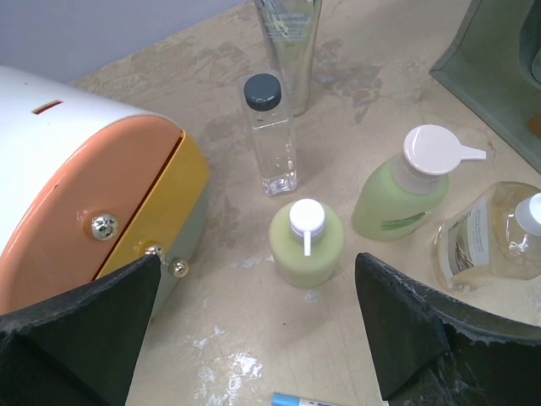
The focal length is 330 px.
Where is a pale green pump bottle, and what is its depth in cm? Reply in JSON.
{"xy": [408, 186], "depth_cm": 29.8}
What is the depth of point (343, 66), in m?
0.54
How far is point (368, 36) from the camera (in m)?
0.56
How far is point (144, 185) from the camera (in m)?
0.28
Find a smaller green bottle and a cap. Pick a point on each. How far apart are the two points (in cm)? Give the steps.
Smaller green bottle: pixel (307, 233), depth ≈ 26.9 cm
Cap: pixel (262, 88), depth ≈ 31.0 cm
Difference in the image plane ≈ 13.8 cm
Depth difference = 31.0 − 26.9 = 4.1 cm
Straight-line distance = √(difference in the image plane² + depth difference²) = √(13.8² + 4.1²) = 14.4 cm
